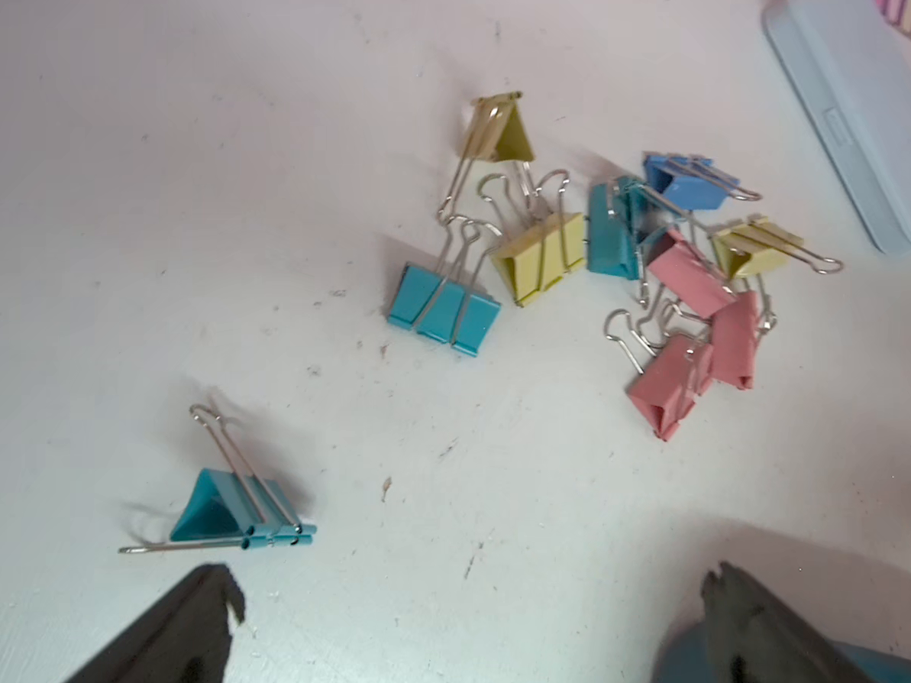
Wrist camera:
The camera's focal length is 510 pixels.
Prompt: In gripper-forward terms, how far away is the yellow binder clip at pixel column 534, row 260 from the tips?
Response: Approx. 197 millimetres.

Prompt: How far ahead, along the approach direction, is the teal binder clip at pixel column 438, row 307 from the gripper fingers?
Response: 170 millimetres or so.

Prompt: How far from the camera would you say the dark blue binder clip at pixel column 683, row 176 is?
Response: 317 millimetres, roughly.

Prompt: Say the move that gets the fingers lined up with the dark blue binder clip at pixel column 683, row 176.
Response: That's 136 millimetres right and 13 millimetres up.

